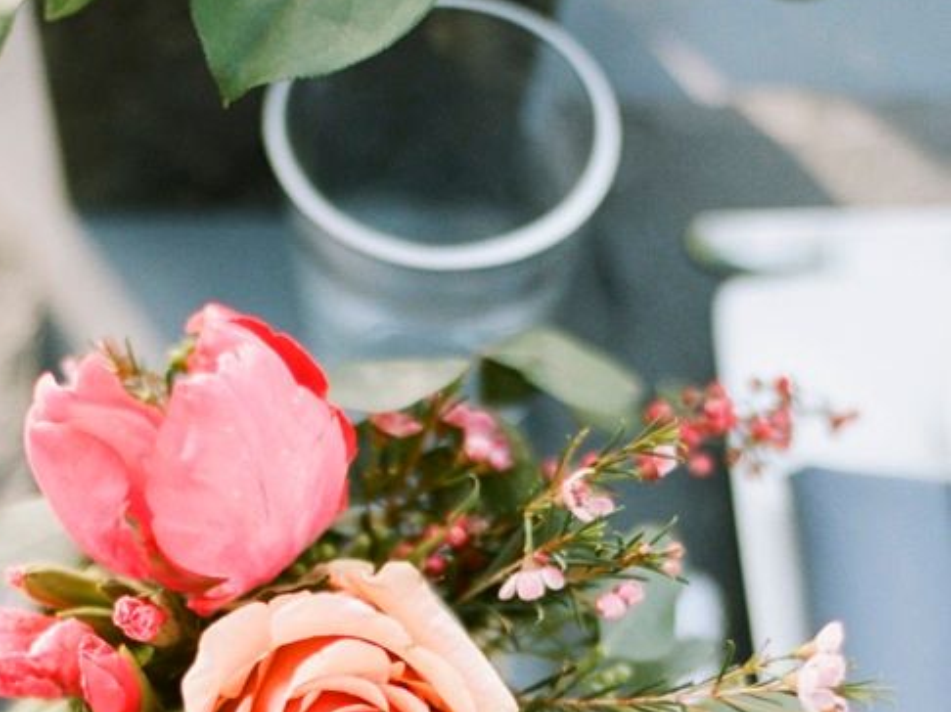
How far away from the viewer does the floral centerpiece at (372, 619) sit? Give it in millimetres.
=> 490 mm
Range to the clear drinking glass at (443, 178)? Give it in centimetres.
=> 71.8 cm
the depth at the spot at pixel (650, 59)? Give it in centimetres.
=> 79.5 cm
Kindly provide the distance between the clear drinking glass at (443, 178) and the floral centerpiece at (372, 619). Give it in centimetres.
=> 25.7 cm
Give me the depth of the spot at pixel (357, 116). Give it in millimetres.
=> 709 mm
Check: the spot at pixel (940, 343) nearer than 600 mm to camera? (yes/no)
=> no
